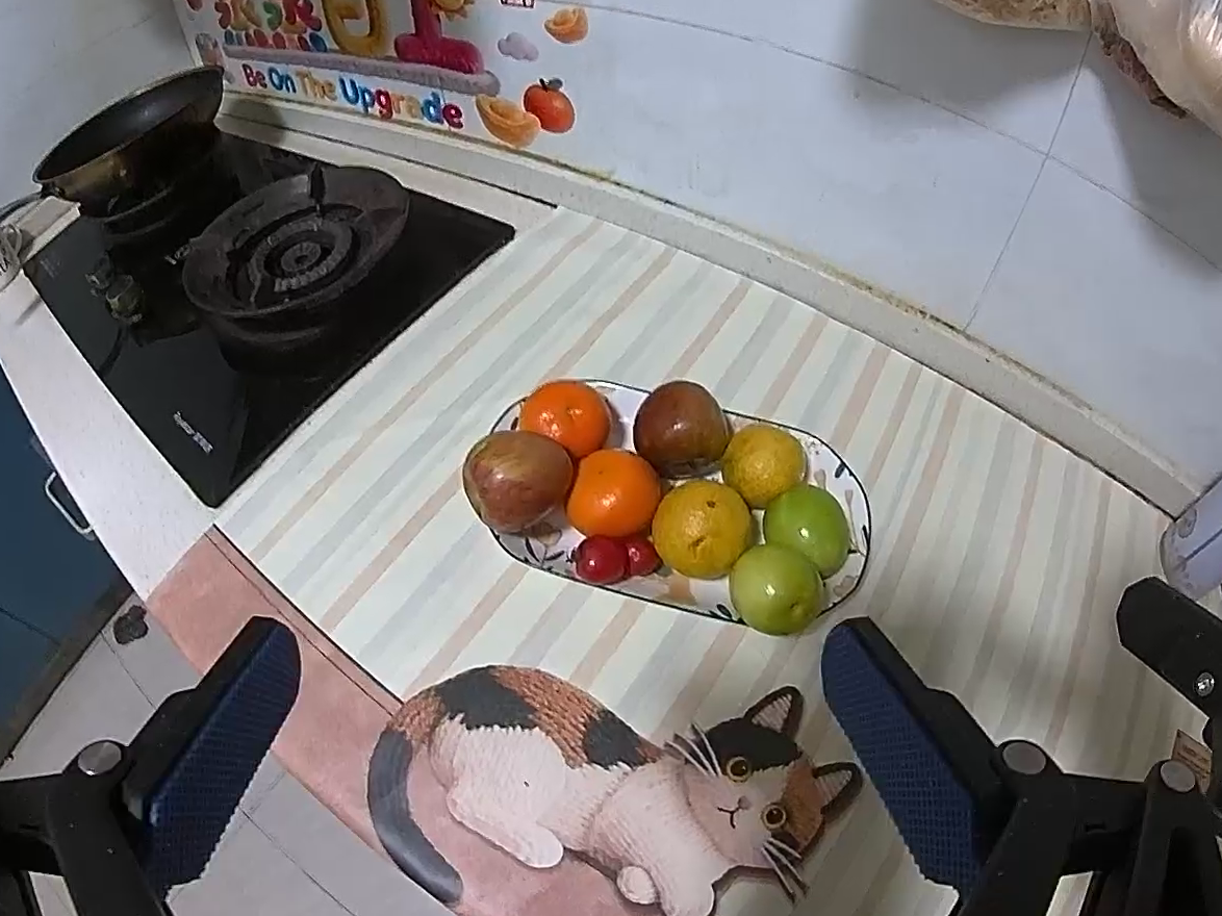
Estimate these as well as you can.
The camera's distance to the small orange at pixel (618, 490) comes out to 388mm.
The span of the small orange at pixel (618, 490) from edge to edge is 52mm.
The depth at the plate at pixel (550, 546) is 420mm.
